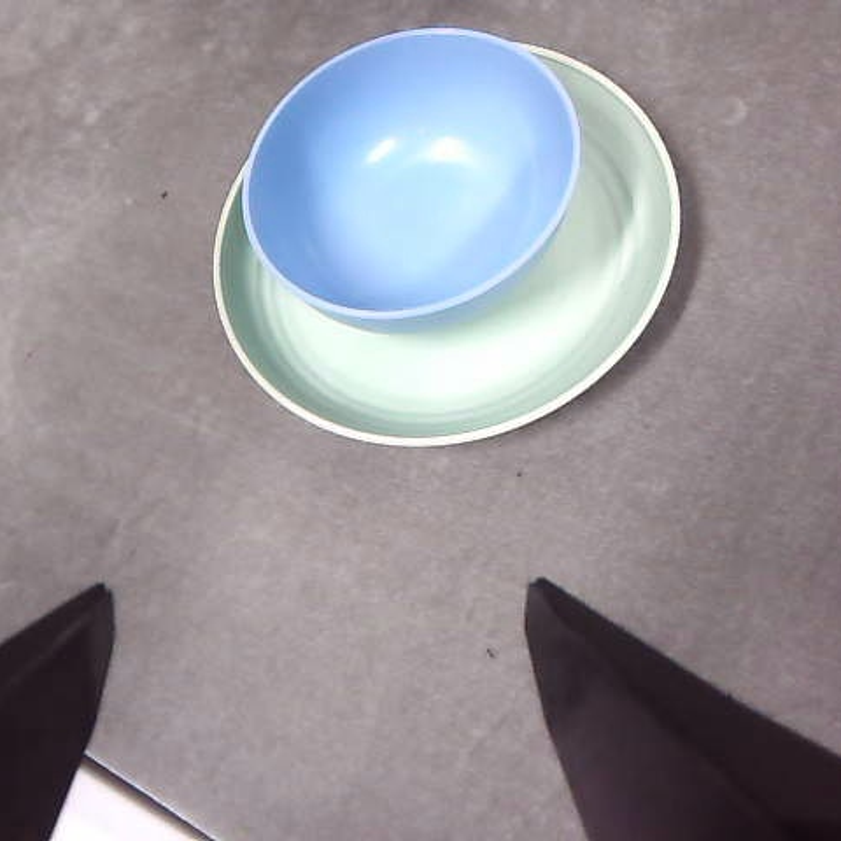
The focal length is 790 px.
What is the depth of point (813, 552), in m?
0.285
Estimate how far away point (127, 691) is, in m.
0.337
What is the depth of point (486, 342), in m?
0.344
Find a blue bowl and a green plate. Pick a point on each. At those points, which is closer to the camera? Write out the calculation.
Blue bowl: pixel (412, 174), depth ~ 38.8 cm
Green plate: pixel (451, 384), depth ~ 34.1 cm
Compare the depths: 34.1 < 38.8
Answer: green plate
